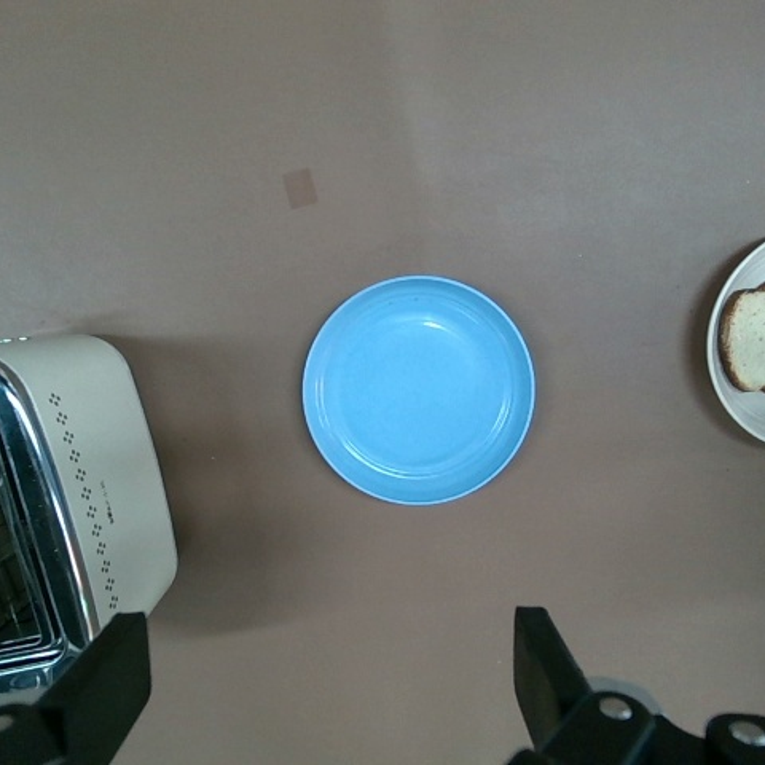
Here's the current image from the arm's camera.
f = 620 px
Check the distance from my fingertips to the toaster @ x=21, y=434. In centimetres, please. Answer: ~29.4 centimetres
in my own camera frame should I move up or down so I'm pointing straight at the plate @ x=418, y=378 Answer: up
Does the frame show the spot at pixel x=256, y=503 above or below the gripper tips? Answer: above
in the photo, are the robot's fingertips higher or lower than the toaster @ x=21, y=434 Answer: lower
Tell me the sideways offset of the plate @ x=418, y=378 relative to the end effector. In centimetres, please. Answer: 4.8 centimetres to the right
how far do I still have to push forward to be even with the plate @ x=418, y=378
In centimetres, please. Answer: ~38.5 centimetres
